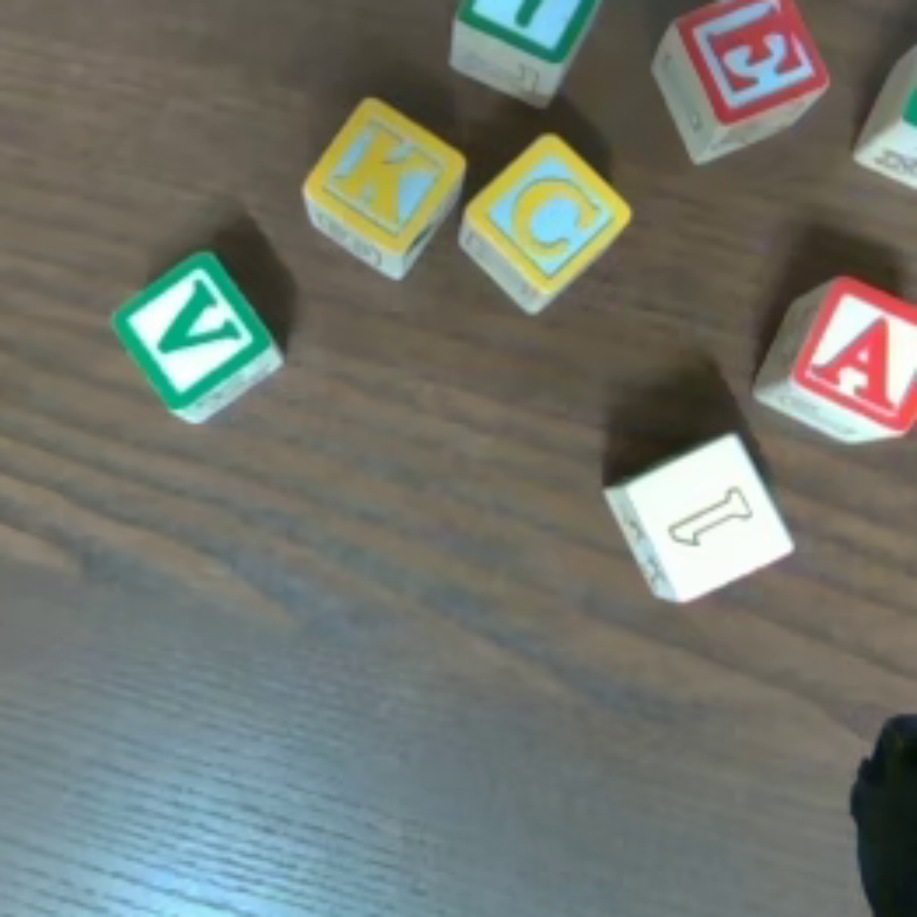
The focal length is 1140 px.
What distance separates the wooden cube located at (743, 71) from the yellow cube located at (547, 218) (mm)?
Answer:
Approximately 60 mm.
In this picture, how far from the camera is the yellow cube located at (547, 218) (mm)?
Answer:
Approximately 273 mm.
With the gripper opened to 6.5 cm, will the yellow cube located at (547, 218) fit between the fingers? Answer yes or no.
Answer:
Yes.
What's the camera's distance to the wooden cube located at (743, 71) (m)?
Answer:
Approximately 0.273 m.
